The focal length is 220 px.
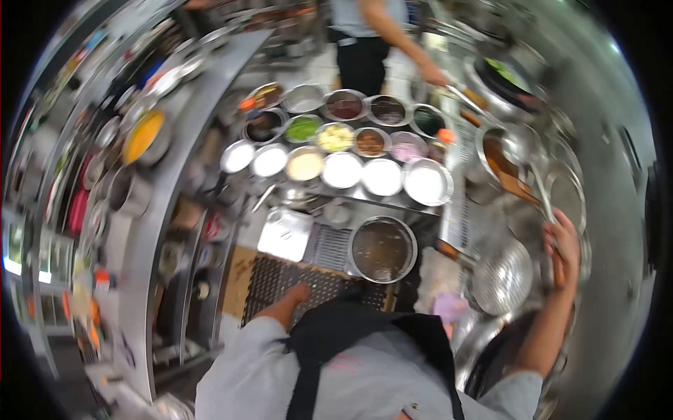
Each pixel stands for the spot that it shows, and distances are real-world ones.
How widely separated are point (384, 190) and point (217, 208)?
2.807ft

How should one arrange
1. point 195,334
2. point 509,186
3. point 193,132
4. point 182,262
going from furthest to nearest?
point 195,334, point 182,262, point 193,132, point 509,186

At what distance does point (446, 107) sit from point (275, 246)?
101.0cm

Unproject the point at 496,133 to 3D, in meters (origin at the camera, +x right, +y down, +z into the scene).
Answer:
(0.511, -0.255, 0.491)

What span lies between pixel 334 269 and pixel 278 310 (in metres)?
0.829

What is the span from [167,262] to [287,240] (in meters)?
0.636

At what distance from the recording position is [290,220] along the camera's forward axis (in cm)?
108.2

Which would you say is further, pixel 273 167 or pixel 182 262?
pixel 182 262

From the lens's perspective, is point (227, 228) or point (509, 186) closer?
point (509, 186)

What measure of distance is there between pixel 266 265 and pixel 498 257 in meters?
1.231

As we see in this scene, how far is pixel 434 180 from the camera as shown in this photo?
1.946 ft

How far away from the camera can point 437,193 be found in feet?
1.909

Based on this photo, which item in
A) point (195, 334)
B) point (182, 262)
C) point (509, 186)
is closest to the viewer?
point (509, 186)

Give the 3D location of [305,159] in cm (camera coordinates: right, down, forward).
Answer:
(-8.8, -17.9, 66.9)

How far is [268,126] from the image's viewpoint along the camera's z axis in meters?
0.665

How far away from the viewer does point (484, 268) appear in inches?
21.91

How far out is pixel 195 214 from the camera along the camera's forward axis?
861 mm

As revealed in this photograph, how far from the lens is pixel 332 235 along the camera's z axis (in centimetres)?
138.1

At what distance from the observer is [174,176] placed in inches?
23.79

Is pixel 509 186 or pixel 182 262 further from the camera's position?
pixel 182 262

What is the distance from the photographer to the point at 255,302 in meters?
1.241

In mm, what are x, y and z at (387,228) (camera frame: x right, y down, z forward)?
(248, 59, 951)

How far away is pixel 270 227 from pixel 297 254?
20.1cm
